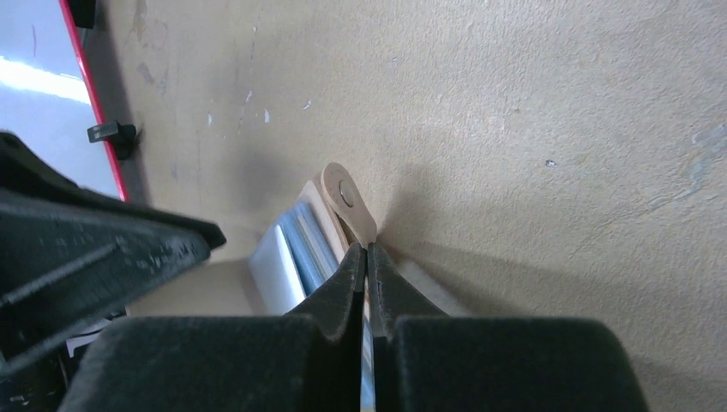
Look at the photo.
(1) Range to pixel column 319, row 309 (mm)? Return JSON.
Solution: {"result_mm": 82}
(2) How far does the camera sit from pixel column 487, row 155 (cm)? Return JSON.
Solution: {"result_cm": 12.3}
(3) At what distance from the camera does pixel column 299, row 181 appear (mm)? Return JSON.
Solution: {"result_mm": 195}
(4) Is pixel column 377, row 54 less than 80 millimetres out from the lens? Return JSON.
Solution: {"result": false}
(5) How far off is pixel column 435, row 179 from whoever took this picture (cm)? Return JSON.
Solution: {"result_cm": 13.9}
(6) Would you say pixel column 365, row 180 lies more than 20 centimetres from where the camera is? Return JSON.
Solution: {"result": false}
